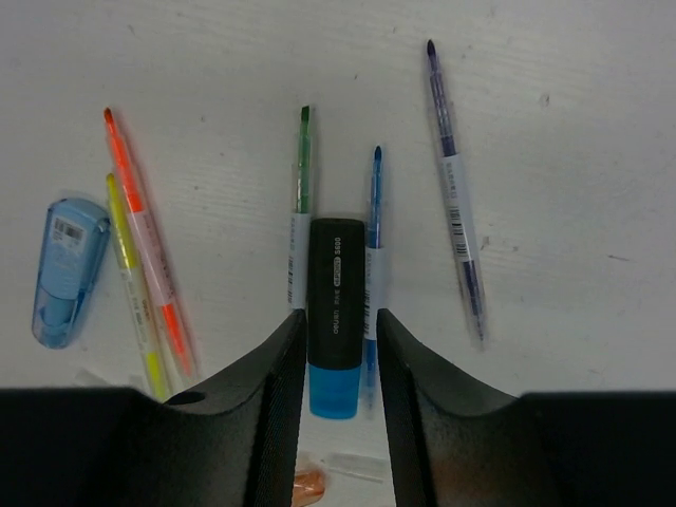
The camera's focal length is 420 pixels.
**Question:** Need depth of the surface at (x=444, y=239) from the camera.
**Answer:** 7.6 in

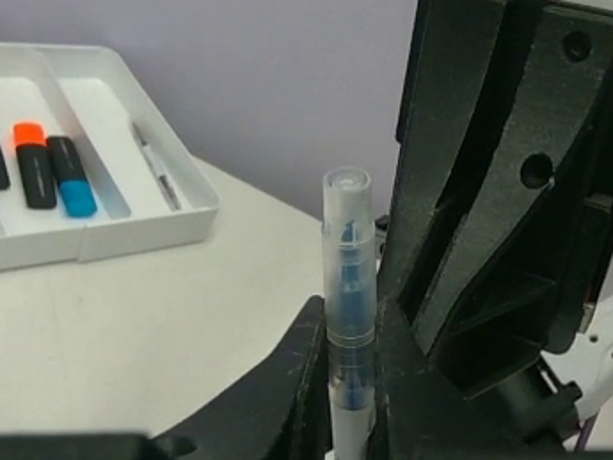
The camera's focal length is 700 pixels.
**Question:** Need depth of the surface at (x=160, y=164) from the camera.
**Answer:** 29.1 in

